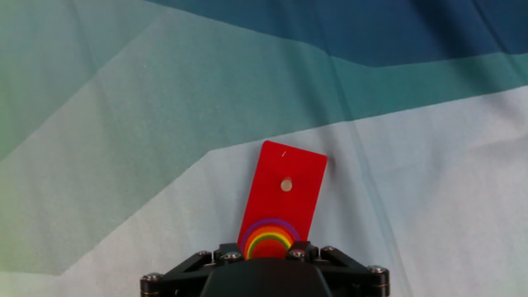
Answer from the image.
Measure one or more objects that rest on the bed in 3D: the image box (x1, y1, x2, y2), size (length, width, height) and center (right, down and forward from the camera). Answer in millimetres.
- red rectangular card: [238, 141, 328, 246], [90, 58, 15], [16, 43, 322] mm

